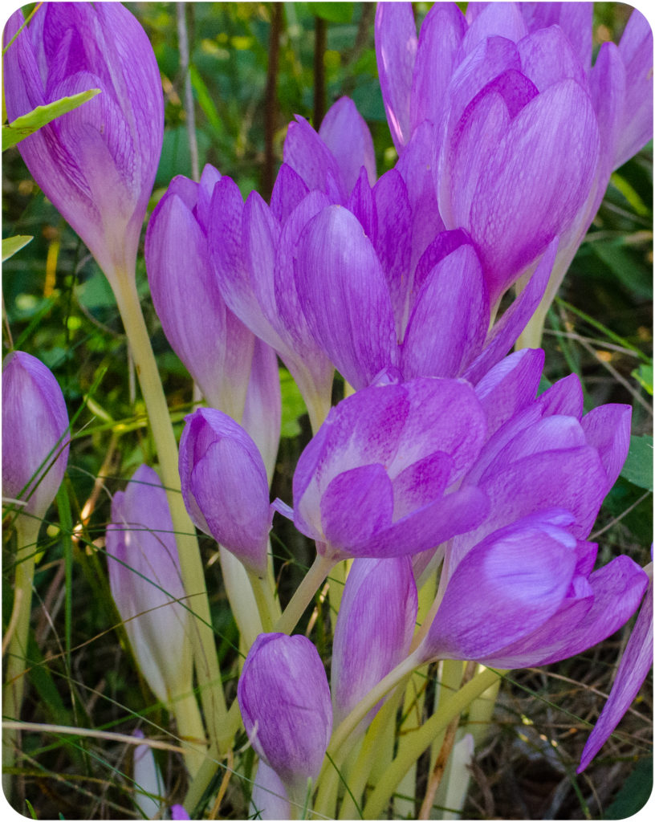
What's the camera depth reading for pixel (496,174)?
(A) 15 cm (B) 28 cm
B
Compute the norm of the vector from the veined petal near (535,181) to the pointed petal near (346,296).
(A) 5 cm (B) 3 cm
A
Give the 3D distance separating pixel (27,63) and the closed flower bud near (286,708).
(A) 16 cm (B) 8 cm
A
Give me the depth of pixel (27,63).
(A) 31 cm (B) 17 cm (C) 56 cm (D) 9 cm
A
